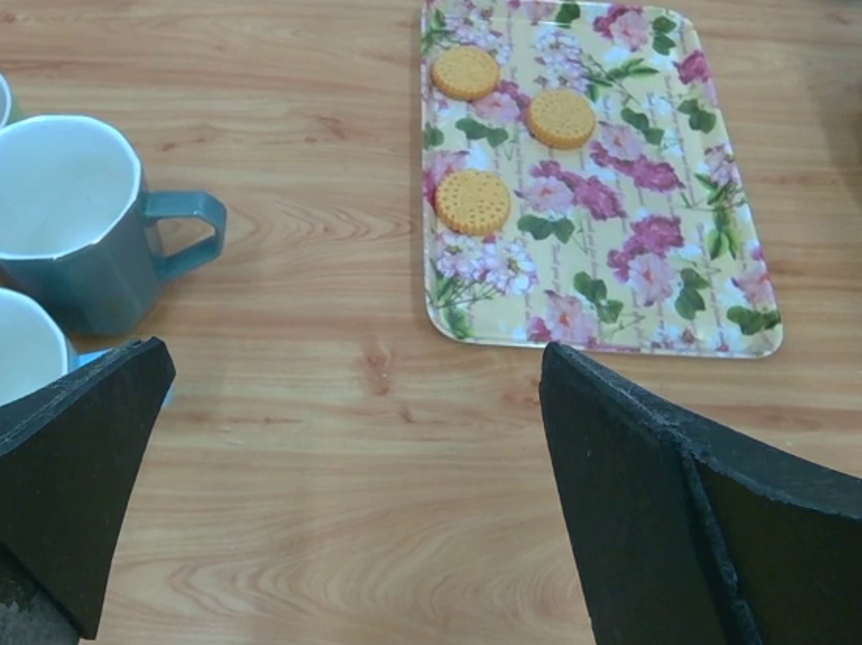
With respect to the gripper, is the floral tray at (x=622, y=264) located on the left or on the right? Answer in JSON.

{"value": "right"}

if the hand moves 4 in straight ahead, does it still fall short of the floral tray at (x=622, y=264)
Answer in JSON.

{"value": true}

